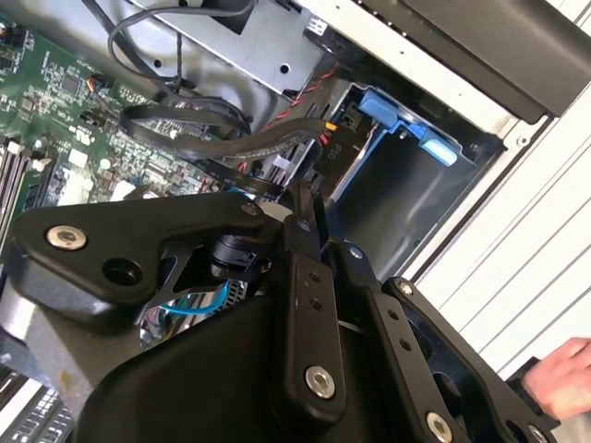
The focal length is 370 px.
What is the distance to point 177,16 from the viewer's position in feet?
0.62

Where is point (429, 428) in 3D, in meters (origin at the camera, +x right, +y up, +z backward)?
(0.024, -0.037, -0.065)

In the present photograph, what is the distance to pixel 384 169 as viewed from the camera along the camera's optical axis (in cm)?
25.8

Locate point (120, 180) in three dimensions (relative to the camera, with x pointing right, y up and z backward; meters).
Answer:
(-0.147, 0.033, -0.307)

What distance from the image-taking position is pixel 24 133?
294 millimetres

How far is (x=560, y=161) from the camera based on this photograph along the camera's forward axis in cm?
31.1

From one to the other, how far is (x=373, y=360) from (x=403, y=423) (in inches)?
0.71

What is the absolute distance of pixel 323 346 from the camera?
74mm

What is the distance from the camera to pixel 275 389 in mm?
65

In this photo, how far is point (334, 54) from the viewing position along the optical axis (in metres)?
0.16

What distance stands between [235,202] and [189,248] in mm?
23

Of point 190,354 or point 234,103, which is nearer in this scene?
point 190,354

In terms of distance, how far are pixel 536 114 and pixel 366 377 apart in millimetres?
124

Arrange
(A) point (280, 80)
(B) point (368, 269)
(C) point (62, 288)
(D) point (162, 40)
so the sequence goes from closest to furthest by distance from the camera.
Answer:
(C) point (62, 288) → (B) point (368, 269) → (A) point (280, 80) → (D) point (162, 40)

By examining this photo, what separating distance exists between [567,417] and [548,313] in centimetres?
26.6

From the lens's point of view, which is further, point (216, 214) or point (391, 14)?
point (391, 14)

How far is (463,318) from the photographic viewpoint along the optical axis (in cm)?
37.9

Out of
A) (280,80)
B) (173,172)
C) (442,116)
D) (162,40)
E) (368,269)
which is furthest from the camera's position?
(173,172)

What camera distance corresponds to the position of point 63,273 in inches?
2.50

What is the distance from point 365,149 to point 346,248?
0.06 meters

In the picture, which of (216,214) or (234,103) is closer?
(216,214)

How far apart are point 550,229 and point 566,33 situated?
0.26m

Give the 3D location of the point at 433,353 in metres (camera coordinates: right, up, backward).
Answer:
(0.040, -0.038, -0.103)
